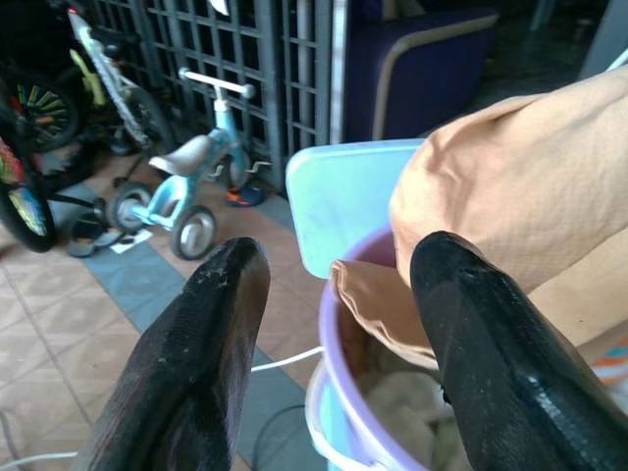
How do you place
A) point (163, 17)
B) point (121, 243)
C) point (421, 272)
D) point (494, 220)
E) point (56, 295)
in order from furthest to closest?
1. point (163, 17)
2. point (121, 243)
3. point (56, 295)
4. point (494, 220)
5. point (421, 272)

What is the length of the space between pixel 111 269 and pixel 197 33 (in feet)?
2.974

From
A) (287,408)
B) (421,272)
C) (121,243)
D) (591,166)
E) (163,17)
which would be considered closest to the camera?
(421,272)

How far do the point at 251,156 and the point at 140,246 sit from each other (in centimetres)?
52.9

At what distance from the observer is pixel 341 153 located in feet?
1.564

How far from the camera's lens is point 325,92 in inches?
48.95

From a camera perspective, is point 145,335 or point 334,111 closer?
point 145,335

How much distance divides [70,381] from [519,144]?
112.4 centimetres

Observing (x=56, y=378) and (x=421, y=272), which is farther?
(x=56, y=378)

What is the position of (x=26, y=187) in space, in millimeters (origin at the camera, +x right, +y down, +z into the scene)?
(-898, -146, 1209)

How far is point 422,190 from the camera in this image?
0.859ft

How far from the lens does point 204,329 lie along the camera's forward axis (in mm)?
63

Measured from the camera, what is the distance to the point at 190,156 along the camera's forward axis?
1276 mm

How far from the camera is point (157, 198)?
1304mm

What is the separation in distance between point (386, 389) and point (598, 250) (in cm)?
22.9

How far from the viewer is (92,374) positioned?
38.84 inches

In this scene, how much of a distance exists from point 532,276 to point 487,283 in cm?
18.6

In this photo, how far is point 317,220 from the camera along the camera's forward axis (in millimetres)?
516

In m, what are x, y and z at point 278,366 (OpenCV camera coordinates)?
(-0.100, 0.329, 0.994)

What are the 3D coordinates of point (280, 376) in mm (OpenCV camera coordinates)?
(-93, 347, 975)

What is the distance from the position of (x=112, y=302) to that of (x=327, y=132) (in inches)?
33.23

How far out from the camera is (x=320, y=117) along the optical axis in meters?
1.285
